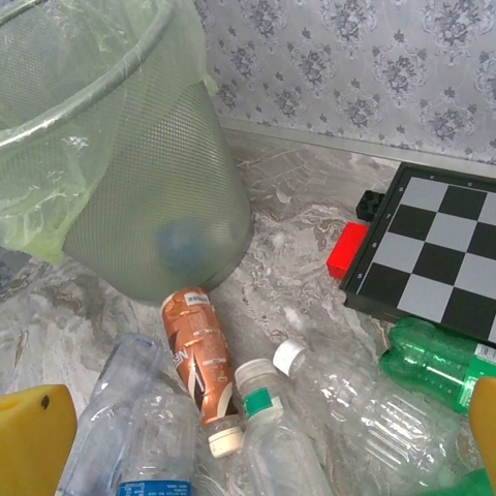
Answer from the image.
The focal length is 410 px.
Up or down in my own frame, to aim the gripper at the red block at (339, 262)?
down
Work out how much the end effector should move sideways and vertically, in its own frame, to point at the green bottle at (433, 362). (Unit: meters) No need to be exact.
0.14 right / 0.15 down
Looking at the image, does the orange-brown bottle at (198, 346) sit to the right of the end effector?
nope
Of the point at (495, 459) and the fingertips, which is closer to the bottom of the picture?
the point at (495, 459)
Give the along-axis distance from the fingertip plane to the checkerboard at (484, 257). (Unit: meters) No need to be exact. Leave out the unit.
0.27
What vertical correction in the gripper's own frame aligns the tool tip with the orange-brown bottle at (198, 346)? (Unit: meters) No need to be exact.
0.18 down
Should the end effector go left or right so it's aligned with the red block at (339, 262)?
right
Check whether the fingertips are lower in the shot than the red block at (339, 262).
yep
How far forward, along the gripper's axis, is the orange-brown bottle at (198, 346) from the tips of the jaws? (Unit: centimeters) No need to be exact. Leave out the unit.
25
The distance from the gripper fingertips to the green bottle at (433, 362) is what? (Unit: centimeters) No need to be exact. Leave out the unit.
28
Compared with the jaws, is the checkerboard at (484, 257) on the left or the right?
right
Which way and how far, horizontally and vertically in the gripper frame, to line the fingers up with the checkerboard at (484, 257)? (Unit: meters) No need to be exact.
0.21 right / 0.10 down
